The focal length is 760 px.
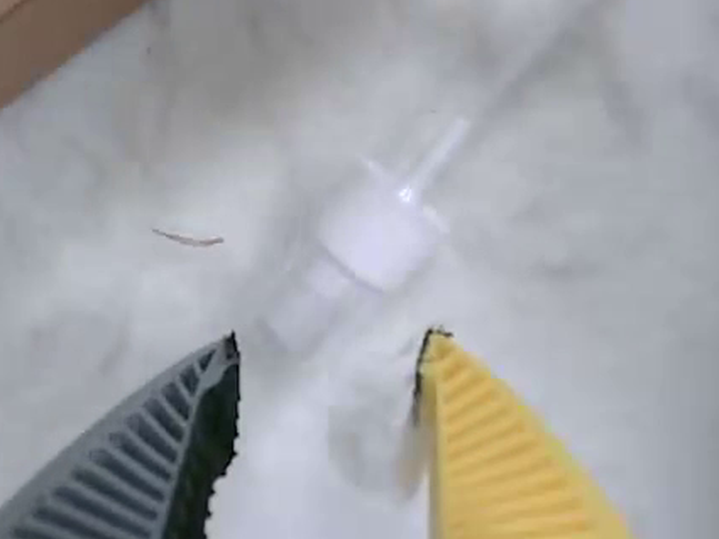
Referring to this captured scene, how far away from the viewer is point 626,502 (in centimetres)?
17.6

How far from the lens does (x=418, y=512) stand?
18.1 cm

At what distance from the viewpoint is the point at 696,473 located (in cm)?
17.3

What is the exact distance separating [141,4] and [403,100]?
60mm

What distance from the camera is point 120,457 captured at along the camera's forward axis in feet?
0.327

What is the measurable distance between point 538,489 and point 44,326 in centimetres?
12.5

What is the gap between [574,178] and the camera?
0.162 metres

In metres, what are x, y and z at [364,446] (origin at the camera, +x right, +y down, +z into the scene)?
(0.001, 0.041, 0.179)

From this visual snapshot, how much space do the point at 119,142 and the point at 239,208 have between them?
3.1 cm

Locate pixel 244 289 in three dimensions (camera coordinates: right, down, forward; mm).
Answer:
(-26, 5, 172)

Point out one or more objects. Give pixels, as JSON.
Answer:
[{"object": "box", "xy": [14, 26]}]

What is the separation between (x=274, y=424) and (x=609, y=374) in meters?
0.075

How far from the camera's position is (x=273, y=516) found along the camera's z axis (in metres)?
0.185

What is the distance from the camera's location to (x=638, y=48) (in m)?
0.153

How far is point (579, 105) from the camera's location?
0.519ft
